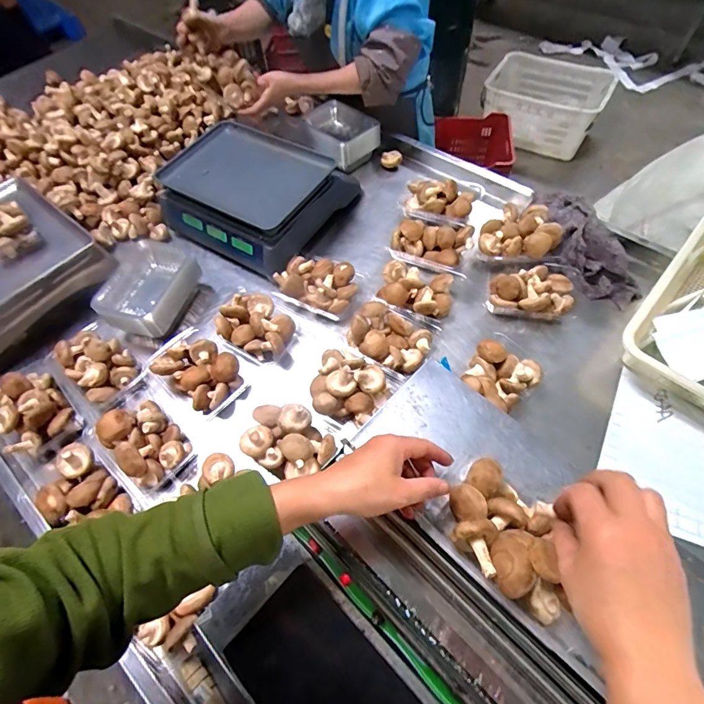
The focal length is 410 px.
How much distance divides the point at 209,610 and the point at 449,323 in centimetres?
59.0

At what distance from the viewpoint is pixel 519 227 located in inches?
32.38

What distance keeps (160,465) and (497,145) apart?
6.902 ft

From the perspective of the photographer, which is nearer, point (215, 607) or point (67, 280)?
point (215, 607)

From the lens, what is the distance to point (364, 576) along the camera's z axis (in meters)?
0.44

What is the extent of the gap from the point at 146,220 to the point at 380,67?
64.0 centimetres

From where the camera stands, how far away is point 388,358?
28.49 inches

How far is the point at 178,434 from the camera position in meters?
0.69

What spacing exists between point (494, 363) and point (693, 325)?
335 millimetres

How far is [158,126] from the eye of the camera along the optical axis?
1.06m

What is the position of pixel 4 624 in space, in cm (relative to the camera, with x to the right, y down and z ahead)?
(-21.8, 17.1, 25.7)

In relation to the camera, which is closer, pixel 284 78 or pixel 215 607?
pixel 215 607

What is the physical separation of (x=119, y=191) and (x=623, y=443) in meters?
1.23

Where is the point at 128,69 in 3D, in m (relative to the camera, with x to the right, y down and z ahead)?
(-0.612, -0.774, 1.124)

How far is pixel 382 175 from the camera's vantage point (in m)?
1.05

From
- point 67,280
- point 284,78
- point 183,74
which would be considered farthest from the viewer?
point 183,74

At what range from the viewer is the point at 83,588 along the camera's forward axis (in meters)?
0.31

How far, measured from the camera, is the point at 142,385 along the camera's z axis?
748 millimetres

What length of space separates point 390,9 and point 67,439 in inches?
38.92

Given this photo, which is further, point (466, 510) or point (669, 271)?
point (669, 271)

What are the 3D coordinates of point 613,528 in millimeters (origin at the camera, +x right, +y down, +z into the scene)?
(191, 129, 300)

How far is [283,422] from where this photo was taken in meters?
0.65

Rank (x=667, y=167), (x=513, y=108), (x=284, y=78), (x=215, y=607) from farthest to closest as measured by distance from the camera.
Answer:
(x=513, y=108) > (x=667, y=167) > (x=284, y=78) > (x=215, y=607)
